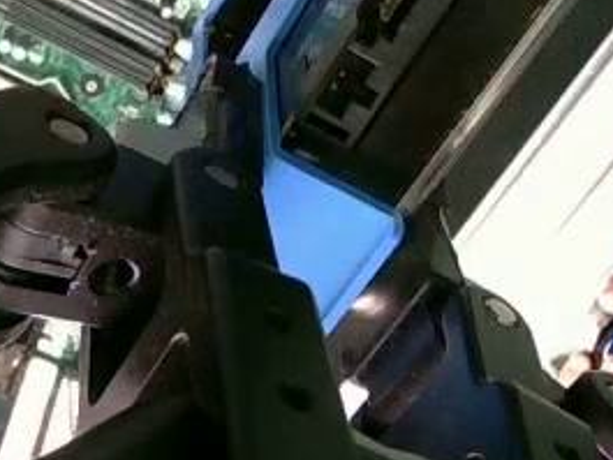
How far away from the viewer does the surface at (304, 35) sit?
Answer:
0.151 m.
What distance is the surface at (368, 88) from the camera at?
Answer:
0.139 m.
Find the depth of the surface at (3, 193).
Answer:
0.093 m.
Along the viewing direction, how far away is the surface at (264, 128)?
Answer:
0.141 m.
Who's closer to the camera, the surface at (172, 24) or the surface at (530, 303)?
Answer:
The surface at (172, 24).
Depth of the surface at (271, 421) from the viewer?
Answer:
0.078 m.
